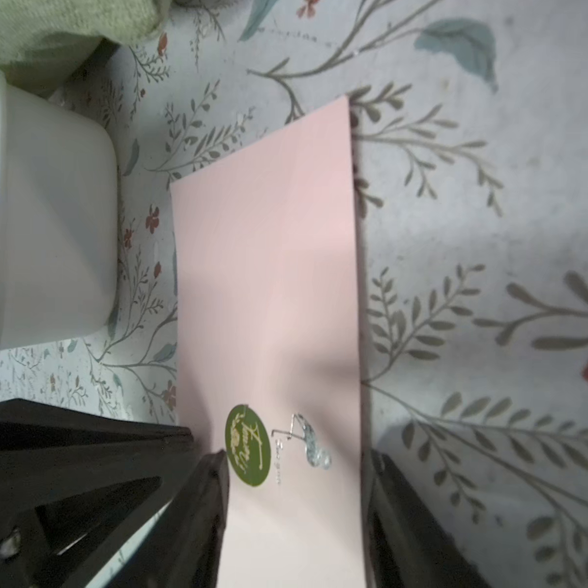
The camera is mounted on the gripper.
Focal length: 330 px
(1) State whether the fingertips appear to the right or left of the pink envelope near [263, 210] in the image.
Solution: right
(2) is the claw on the left of the round green-gold seal? Return a boolean.
Solution: false
(3) which way does the pink envelope move in the image to get to the round green-gold seal, up or down?
Solution: down
(4) Is 6.9 centimeters of forward travel too little to carry the fingertips to the point where they line up with the round green-gold seal? Return a boolean.
Solution: false
